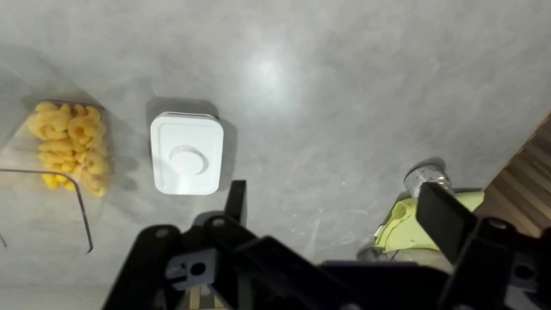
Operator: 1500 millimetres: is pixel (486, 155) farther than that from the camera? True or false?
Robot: false
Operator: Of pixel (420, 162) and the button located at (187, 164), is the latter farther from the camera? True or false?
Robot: false
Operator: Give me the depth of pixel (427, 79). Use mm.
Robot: about 496 millimetres
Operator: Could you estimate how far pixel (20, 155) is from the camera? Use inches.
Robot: about 15.4 inches
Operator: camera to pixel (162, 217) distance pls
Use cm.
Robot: about 62.2 centimetres
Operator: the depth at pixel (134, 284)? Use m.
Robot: about 0.084 metres
